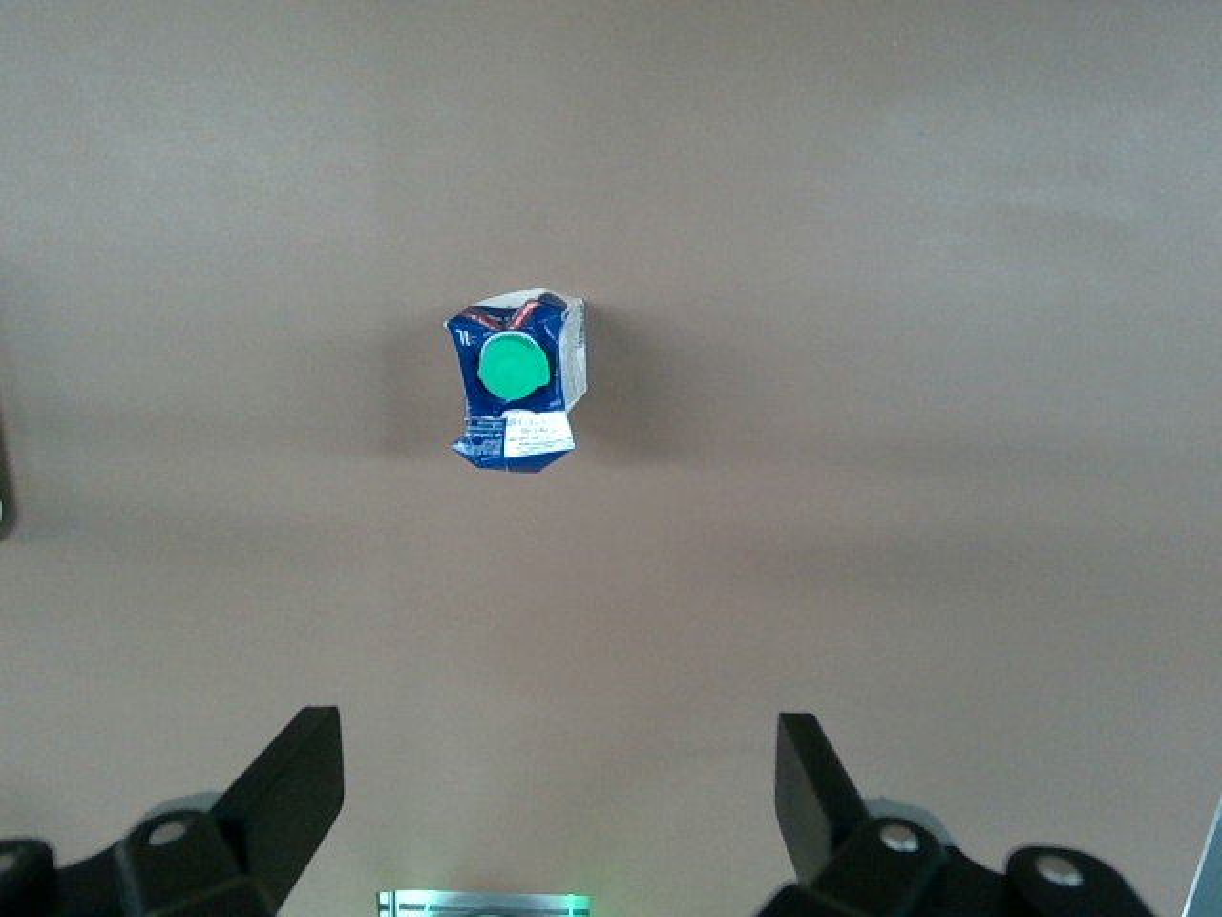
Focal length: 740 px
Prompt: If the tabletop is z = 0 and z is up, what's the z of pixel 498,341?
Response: It's 19.5 cm up.

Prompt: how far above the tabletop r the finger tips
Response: I'd estimate 41.5 cm.

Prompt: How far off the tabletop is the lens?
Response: The camera is at 55.8 cm.

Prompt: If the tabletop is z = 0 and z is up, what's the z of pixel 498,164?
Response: It's 0.0 cm up.

